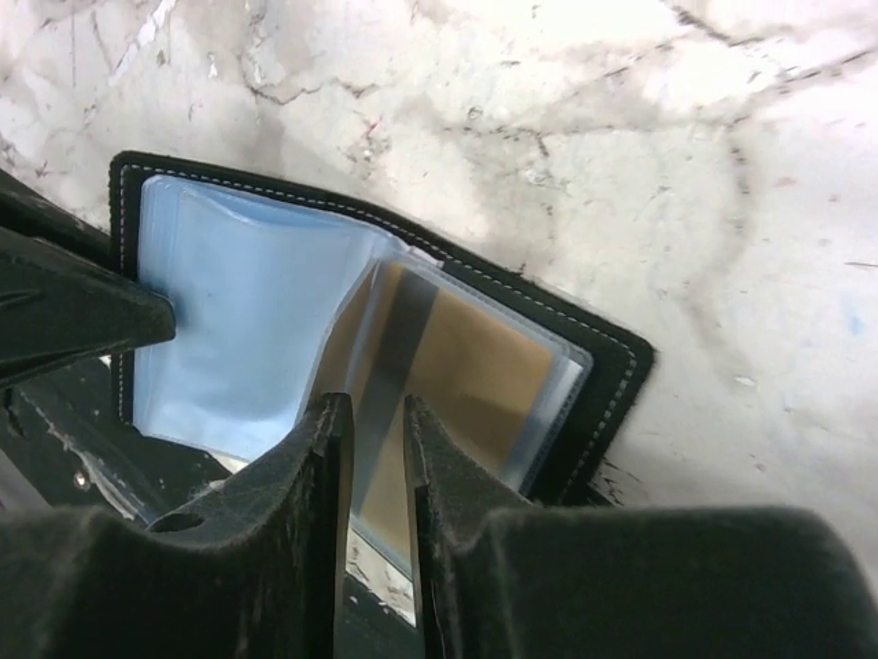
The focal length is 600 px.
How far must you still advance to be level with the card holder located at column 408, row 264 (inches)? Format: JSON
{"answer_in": 1.6}
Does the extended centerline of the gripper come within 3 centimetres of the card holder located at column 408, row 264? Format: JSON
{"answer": true}
